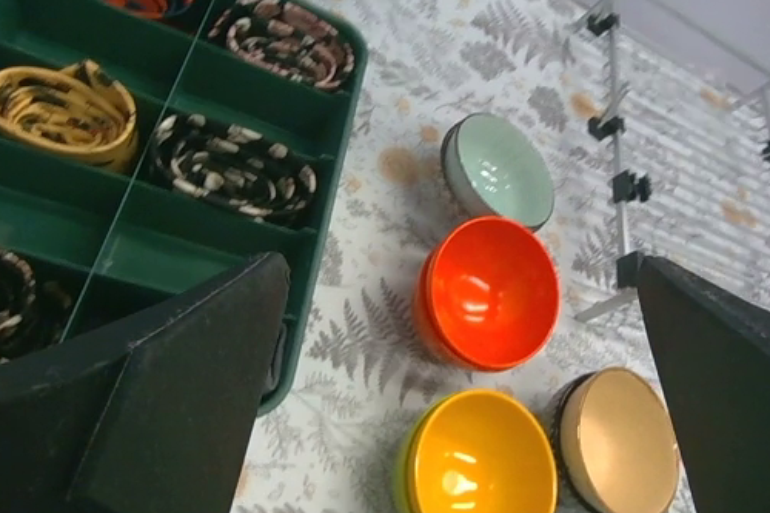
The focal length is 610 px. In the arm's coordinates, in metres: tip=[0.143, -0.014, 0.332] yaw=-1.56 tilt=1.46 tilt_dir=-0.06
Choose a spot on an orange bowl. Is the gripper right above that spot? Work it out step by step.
Orange bowl: pixel (495, 287)
Spot straight below the gripper: (187, 452)
Gap right in the picture ≈ 0.189 m
Gap up in the picture ≈ 0.136 m
Picture right, in the arm's axes = (cos(yaw), sin(yaw)) = (cos(-1.56), sin(-1.56)) = (0.011, -1.000)
Picture up, in the arm's axes = (-sin(yaw), cos(yaw)) = (1.000, 0.011)
Move = gap right × picture right + gap up × picture up = 0.189 × (0.011, -1.000) + 0.136 × (1.000, 0.011) = (0.138, -0.188) m
Goal = tip + move = (0.143, -0.014) + (0.138, -0.188) = (0.281, -0.202) m
Length of the move = √(0.138² + (-0.188)²) = 0.233 m
Lined up (within 0.02 m)? 0.233 ≥ 0.02, so no
